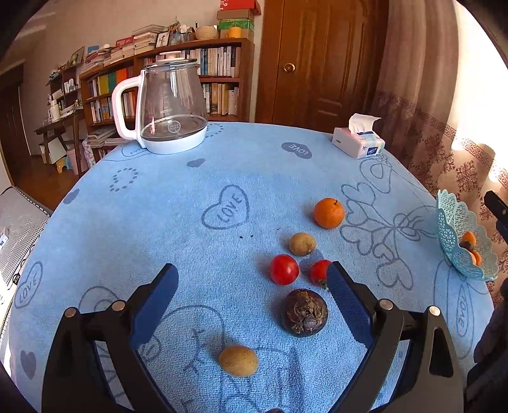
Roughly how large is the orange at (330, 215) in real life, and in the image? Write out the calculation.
True span ≈ 4.0 cm
Edges: (316, 202), (340, 224)
Span in the image = √((340 - 316)² + (224 - 202)²) = 33 px
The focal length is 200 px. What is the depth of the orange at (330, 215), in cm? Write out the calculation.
Distance = focal length · true span / span in the image = 200 · 4.0 / 33 = 24.2 cm
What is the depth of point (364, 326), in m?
0.061
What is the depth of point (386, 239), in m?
0.225
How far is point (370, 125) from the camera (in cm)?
42.5
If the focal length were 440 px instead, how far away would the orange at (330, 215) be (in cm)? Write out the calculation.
Distance = focal length · true span / span in the image = 440 · 4.0 / 33 = 53.3 cm
